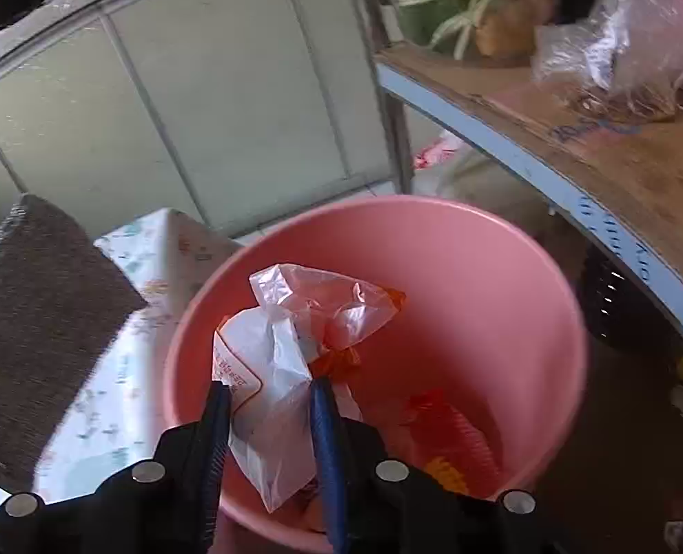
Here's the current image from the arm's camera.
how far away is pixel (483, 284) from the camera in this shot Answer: That's 27 cm.
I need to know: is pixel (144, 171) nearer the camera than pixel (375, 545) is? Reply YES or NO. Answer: NO
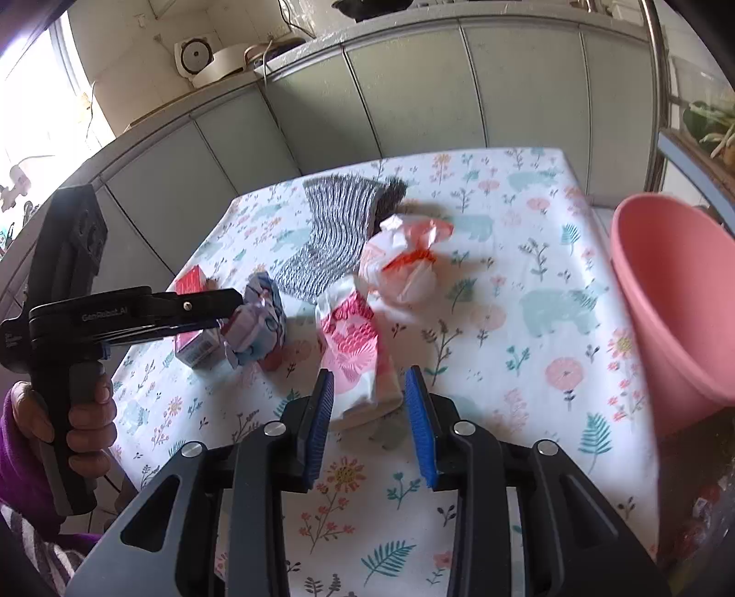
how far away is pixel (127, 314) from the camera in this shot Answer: That's 10 cm.
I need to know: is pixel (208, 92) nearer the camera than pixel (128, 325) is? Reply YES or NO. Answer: NO
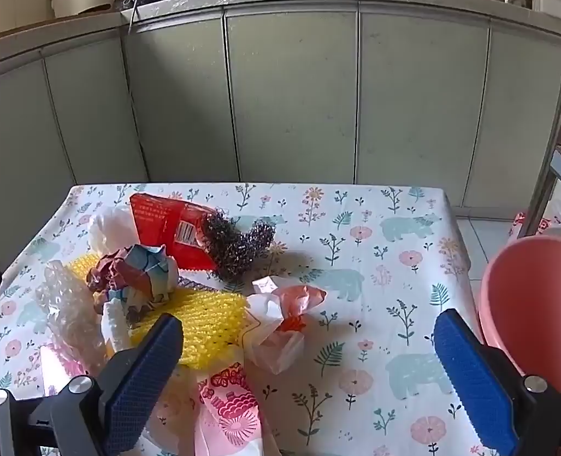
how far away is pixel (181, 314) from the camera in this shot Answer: That's 20 cm.
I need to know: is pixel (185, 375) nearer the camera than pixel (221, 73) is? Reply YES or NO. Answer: YES
